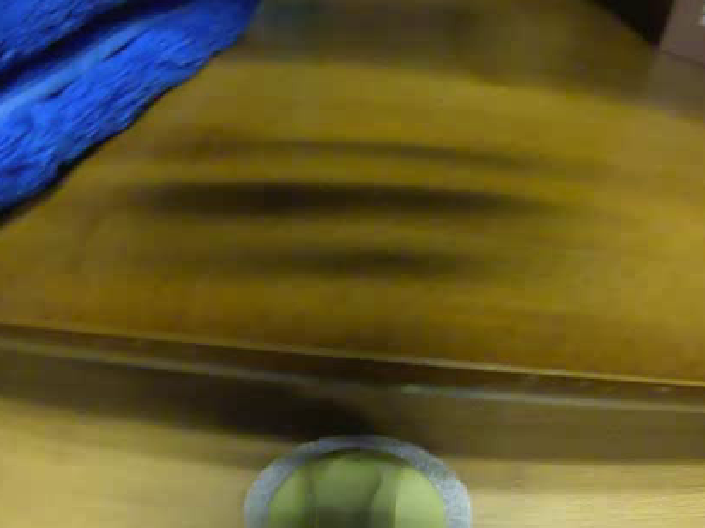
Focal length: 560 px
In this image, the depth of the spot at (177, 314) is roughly 9.5 centimetres.
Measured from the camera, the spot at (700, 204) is 12.5 centimetres away.
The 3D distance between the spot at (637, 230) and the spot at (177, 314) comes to 9.8 centimetres.
